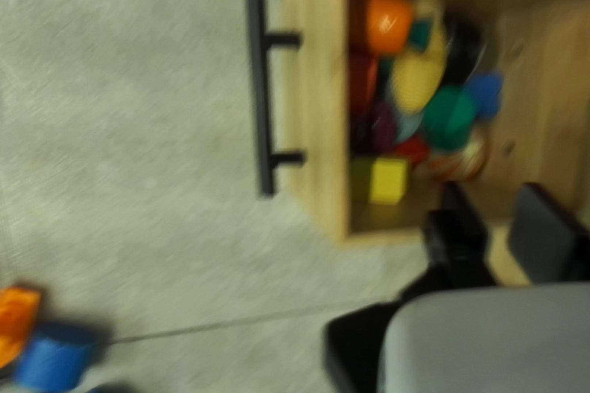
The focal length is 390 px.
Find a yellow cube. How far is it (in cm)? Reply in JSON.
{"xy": [387, 179], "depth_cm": 28.1}
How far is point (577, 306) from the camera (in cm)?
7.7
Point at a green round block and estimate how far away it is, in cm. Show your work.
Location: (448, 117)
Edge pixels: (442, 151), (454, 85)
Span in the image = √((454 - 442)² + (151 - 85)²) = 67 px
Physical span ≈ 5.1 cm
Depth = focal length × physical span / span in the image = 390 × 5.1 / 67 = 29.7 cm
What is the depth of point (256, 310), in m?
0.360
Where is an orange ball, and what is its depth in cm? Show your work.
Location: (387, 24)
Edge pixels: (365, 27), (409, 27)
Span in the image = 409 - 365 = 44 px
Physical span ≈ 2.8 cm
Depth = focal length × physical span / span in the image = 390 × 2.8 / 44 = 24.8 cm
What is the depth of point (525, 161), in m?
0.309
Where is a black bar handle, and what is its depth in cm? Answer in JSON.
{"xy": [262, 104], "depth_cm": 24.2}
